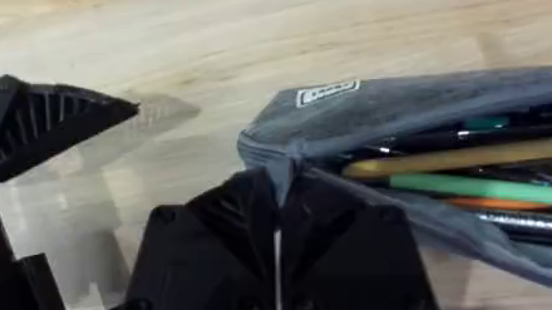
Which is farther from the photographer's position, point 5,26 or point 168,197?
point 5,26

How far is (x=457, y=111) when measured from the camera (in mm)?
223

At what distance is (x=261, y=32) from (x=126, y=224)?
0.174 metres

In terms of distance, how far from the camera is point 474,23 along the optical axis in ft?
0.945

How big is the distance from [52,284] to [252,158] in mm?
145

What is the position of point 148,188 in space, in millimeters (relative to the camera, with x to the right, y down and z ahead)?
(-95, 25, 343)

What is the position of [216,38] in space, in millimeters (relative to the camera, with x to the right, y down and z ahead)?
(-44, -85, 334)

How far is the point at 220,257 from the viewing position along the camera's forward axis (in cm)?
12.5

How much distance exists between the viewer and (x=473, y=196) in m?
0.257

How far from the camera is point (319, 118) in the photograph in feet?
0.811

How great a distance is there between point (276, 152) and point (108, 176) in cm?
17.3

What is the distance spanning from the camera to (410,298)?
0.112m

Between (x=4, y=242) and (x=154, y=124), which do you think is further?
(x=154, y=124)

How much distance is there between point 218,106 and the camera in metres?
0.331

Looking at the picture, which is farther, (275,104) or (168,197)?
(168,197)

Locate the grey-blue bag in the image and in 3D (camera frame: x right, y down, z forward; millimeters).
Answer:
[370, 128], at (48, -13, 233)

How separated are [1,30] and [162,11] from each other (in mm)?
151

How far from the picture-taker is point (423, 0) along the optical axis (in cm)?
29.7
